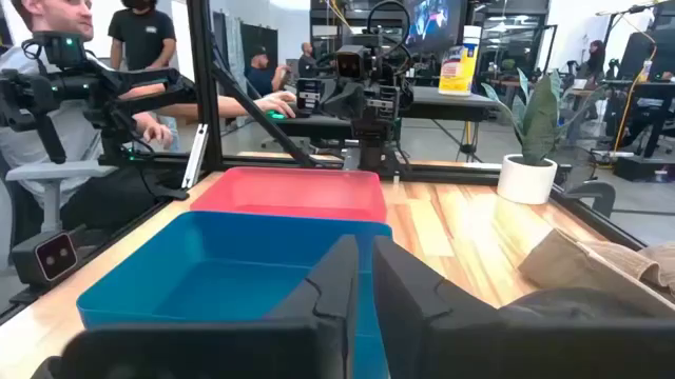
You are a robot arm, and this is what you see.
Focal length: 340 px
[INFO] camera-to-spot at pixel (664, 133) distance (mm): 3888
[INFO] camera-to-spot at pixel (577, 195) distance (mm): 629
[INFO] depth to the spot at pixel (437, 236) (mm): 519
[INFO] the spot at pixel (616, 27) z distance from camera (mm): 4064
